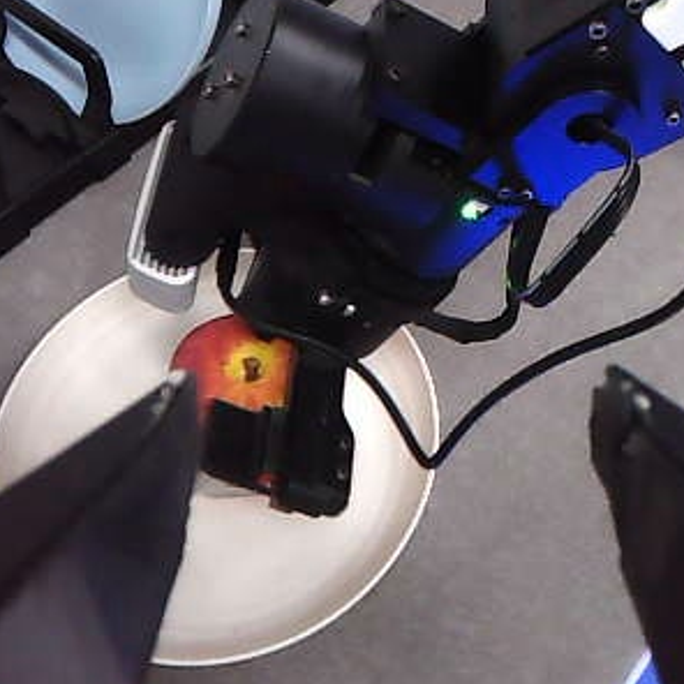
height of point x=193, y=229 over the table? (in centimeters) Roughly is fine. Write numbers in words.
Seventeen centimetres.
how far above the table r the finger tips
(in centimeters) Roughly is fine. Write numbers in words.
Thirty-five centimetres.
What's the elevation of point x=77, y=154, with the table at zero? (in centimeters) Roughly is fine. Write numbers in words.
Two centimetres.
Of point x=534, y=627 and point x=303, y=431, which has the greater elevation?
Point x=303, y=431.
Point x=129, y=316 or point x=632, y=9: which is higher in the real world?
Point x=632, y=9.
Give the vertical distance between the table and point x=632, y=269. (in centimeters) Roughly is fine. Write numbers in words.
Zero centimetres.
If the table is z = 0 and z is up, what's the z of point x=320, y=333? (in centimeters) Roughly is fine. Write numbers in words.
Thirteen centimetres.
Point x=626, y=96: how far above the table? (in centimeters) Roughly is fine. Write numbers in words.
Twenty-five centimetres.
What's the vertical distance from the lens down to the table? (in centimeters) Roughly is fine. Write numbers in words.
Forty-seven centimetres.
